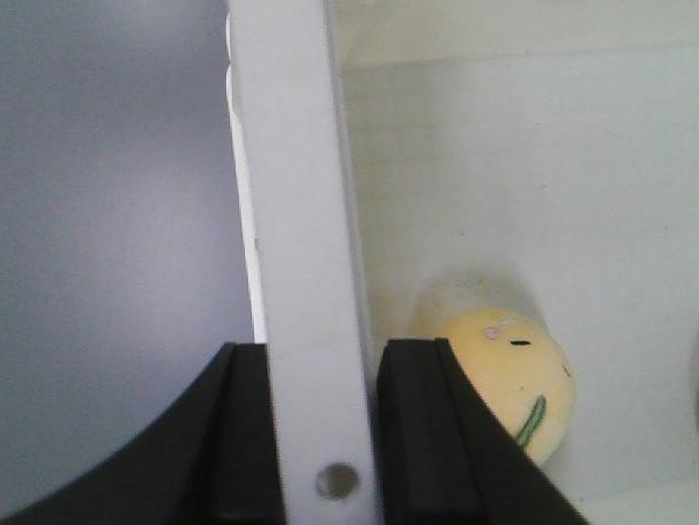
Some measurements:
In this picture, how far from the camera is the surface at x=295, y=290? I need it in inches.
3.1
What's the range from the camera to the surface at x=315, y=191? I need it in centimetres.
8.0
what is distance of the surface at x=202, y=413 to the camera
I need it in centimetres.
8.3
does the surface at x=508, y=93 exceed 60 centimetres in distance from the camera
No.
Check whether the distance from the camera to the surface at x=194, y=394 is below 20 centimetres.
Yes.
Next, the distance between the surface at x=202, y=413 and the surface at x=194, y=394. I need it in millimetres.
6
